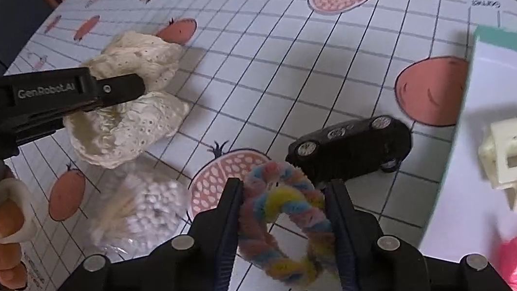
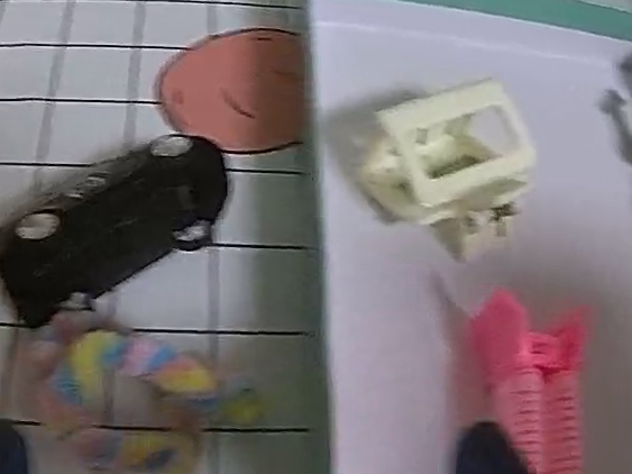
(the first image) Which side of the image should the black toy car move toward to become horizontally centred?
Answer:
left
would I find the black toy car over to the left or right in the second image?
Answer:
left
